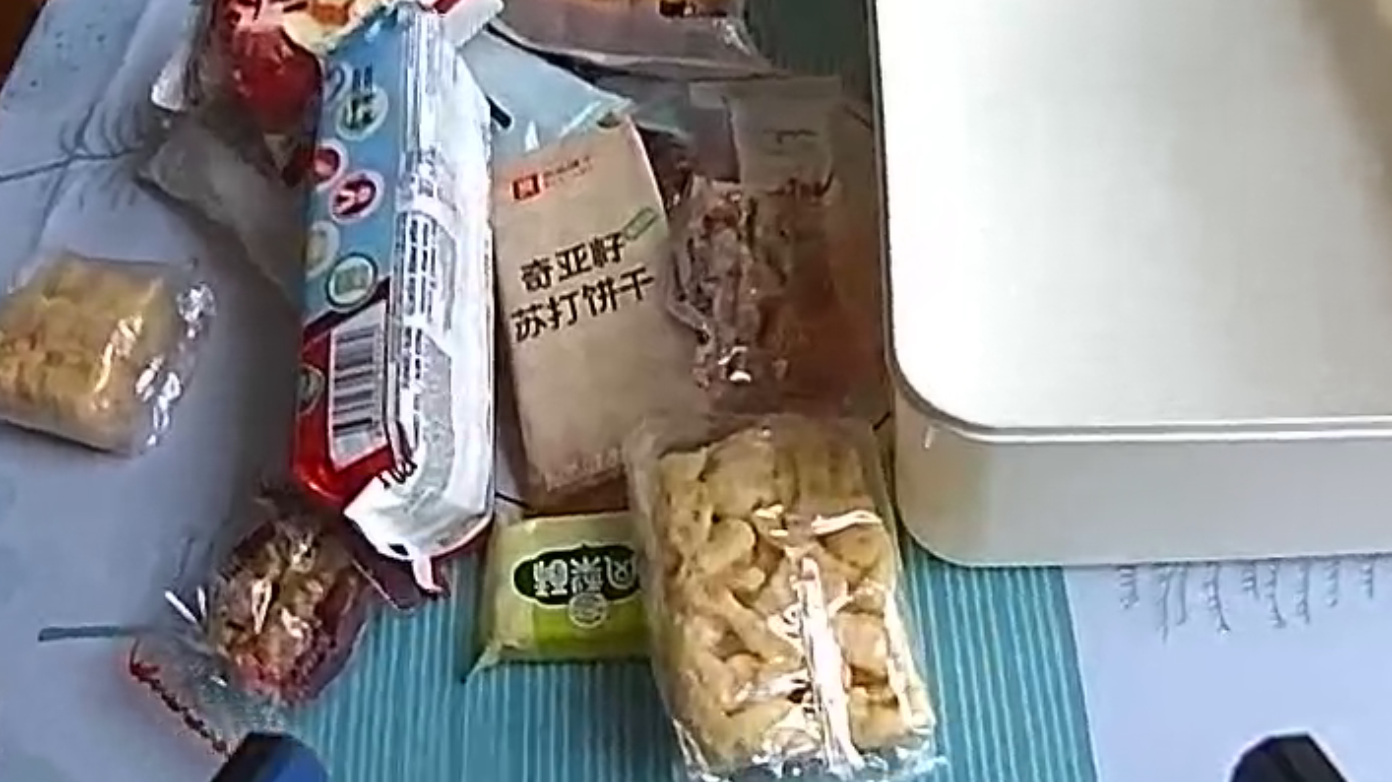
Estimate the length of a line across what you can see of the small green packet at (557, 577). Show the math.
Physical span ≈ 4.1 cm
Endpoints: (555, 515), (561, 662)
Apparent span = sqrt((561 - 555)^2 + (662 - 515)^2) = 147 px
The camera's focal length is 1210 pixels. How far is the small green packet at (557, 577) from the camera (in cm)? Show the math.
Distance = focal length * physical span / apparent span = 1210 * 4.1 / 147 = 33.7 cm
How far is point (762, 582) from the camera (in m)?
0.294
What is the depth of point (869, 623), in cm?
29.5
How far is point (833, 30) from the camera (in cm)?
45.9
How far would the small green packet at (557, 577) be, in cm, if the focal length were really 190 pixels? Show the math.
Distance = focal length * physical span / apparent span = 190 * 4.1 / 147 = 5.3 cm
